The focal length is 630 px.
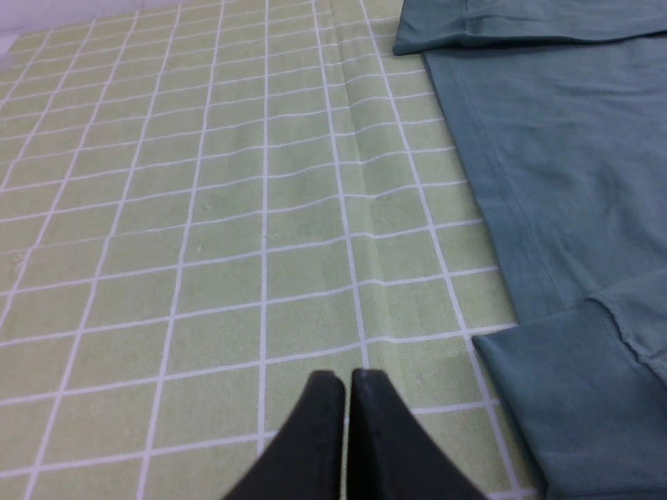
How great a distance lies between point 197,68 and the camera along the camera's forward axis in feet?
1.862

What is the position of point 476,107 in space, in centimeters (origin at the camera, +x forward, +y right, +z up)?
(43.8, 9.9, 9.9)

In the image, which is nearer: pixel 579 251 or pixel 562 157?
pixel 579 251

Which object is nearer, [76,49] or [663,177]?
[663,177]

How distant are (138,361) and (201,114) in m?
0.250

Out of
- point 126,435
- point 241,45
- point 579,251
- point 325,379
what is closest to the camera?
point 325,379

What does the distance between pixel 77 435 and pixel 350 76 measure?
0.345m

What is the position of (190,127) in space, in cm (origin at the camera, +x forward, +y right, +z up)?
(48.3, -10.9, 9.4)

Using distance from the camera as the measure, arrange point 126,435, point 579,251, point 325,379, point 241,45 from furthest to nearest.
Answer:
point 241,45 → point 579,251 → point 126,435 → point 325,379

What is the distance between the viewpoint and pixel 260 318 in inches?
12.28

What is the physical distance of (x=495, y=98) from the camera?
0.444m

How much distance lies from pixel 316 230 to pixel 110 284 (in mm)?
119

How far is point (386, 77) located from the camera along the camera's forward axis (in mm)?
497

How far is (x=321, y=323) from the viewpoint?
11.91 inches

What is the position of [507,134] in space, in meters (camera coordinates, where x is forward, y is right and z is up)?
(0.406, 0.112, 0.075)

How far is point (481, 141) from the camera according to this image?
405 mm

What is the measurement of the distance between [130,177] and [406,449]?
1.281 feet

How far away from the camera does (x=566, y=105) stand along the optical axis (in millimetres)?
423

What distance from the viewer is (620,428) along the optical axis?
0.230 meters

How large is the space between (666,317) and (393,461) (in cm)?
23.9

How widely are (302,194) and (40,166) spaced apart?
0.215 m

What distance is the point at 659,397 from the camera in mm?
240

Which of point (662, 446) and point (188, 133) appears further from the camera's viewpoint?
point (188, 133)
